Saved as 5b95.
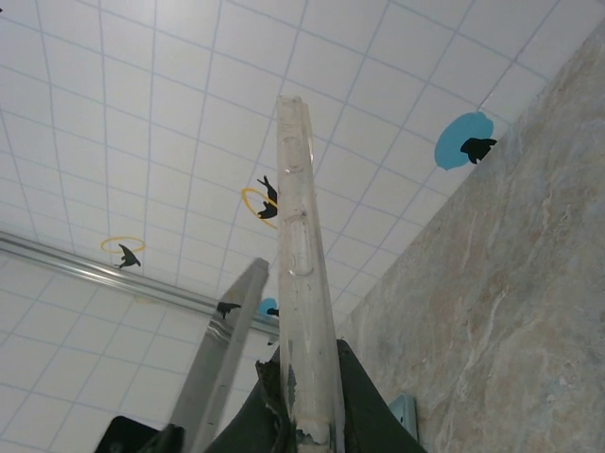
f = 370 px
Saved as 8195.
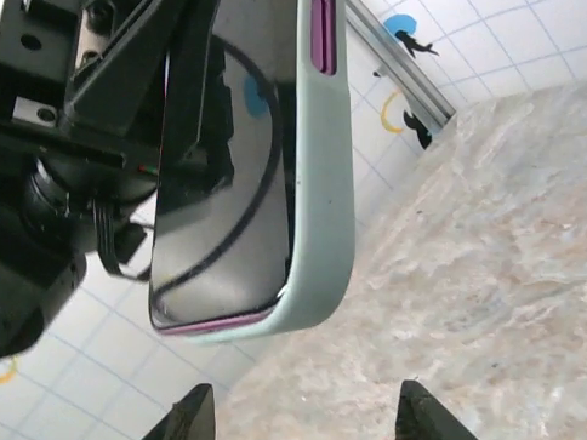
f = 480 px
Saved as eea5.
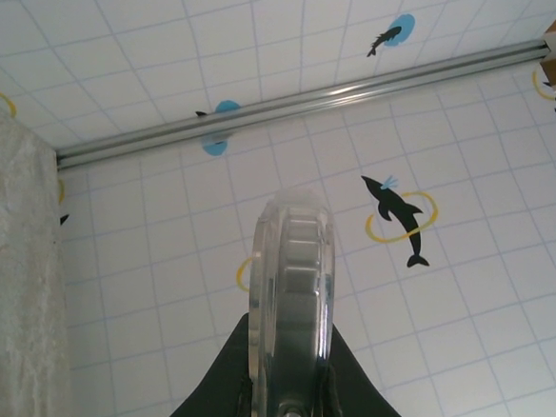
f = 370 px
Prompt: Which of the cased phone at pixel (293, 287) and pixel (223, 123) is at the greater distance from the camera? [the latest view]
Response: pixel (223, 123)

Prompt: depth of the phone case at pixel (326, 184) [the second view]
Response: 0.076 metres

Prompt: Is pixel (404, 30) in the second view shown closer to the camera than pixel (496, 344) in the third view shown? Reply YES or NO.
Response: NO

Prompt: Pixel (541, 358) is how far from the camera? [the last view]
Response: 0.594 metres

